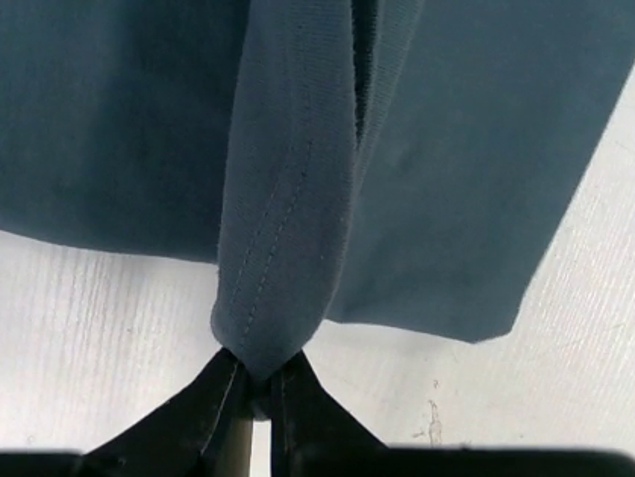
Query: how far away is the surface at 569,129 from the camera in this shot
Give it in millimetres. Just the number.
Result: 243
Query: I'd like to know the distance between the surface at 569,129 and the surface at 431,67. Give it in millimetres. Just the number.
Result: 66
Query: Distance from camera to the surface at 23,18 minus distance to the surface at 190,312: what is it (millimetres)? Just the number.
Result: -44
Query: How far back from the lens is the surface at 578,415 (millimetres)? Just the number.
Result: 285
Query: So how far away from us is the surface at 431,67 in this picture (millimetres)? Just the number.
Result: 219
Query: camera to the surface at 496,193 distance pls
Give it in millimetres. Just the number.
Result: 241
